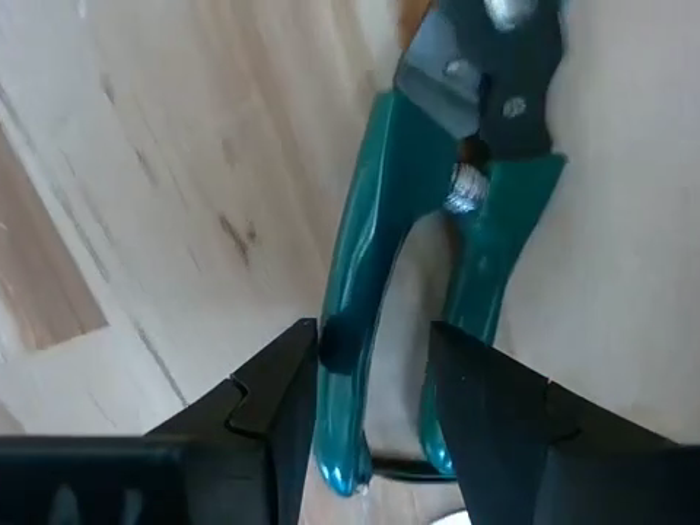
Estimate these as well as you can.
### Can you tell me which is farther away, the green-handled pruners at 481,274 or point 642,266?
point 642,266

### Can you tell me which is farther away, point 694,298 or point 553,400?
point 694,298

### Can you tell me which is farther away, point 18,358 or point 646,317?
point 646,317

### From where this photo was taken, how far away is point 102,352?
roughly 116 millimetres

### Quick one: depth of point 185,41?
roughly 99 millimetres

### What's the 3D distance point 646,317 to point 102,352?
roughly 157 millimetres

### Distance between the green-handled pruners at 481,274 and point 553,400 please
roughly 52 millimetres

